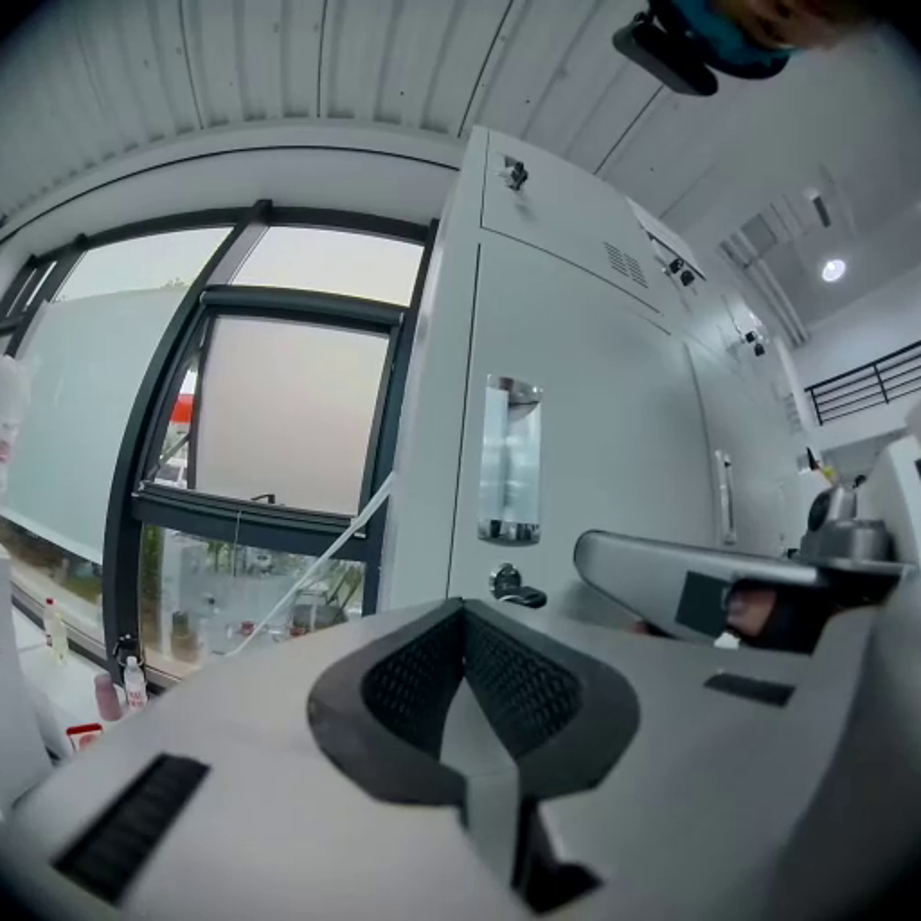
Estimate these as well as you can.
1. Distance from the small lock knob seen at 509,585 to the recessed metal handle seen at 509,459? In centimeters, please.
About 7.7 centimeters.
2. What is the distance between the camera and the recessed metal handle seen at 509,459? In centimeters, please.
The camera is 17.1 centimeters from the recessed metal handle seen at 509,459.
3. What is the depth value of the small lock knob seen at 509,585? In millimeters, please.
150 millimeters or so.
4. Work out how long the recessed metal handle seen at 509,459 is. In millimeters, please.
It measures roughly 111 millimeters.
